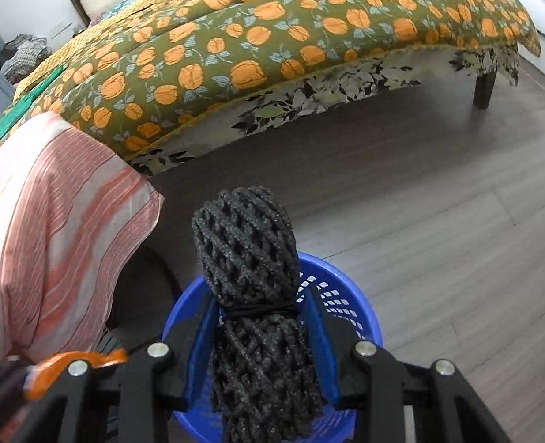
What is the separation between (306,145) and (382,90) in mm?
278

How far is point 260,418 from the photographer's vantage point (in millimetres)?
80

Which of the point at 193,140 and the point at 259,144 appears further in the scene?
the point at 259,144

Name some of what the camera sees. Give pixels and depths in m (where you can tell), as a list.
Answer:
- black foam net (254, 316)
- worktop (52, 228): 0.213 m

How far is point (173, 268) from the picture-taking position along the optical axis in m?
0.648

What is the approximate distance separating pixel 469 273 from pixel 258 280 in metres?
0.579

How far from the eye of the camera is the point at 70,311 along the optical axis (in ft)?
0.772

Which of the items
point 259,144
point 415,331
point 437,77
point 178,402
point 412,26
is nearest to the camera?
point 178,402

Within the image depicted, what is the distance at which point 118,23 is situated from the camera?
660 millimetres

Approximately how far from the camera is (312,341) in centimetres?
9.6

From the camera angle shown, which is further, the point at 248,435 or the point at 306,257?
the point at 306,257

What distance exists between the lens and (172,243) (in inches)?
27.23

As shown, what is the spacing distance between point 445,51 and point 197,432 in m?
0.872

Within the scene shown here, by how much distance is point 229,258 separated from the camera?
4.46 inches

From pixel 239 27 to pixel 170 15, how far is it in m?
0.153

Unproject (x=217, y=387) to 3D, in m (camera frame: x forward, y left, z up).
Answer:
(0.092, 0.021, -0.065)

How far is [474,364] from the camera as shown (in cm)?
37.6

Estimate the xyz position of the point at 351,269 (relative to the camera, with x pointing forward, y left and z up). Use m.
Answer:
(0.551, -0.168, -0.099)
